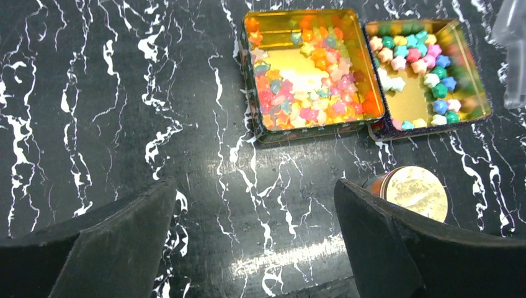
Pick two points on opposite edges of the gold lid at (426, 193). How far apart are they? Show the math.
True size: about 7.9 cm
Endpoints: (390, 178), (447, 202)
Size in the image = sqrt((447 - 390)^2 + (202 - 178)^2) = 62 px
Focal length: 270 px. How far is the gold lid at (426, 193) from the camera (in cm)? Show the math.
Depth = focal length * true size / size in the image = 270 * 7.9 / 62 = 34.4 cm
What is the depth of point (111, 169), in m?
0.33
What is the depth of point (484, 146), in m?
0.44
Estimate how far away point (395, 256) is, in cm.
8.4
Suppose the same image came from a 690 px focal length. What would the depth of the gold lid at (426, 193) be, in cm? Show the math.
Depth = focal length * true size / size in the image = 690 * 7.9 / 62 = 87.9 cm
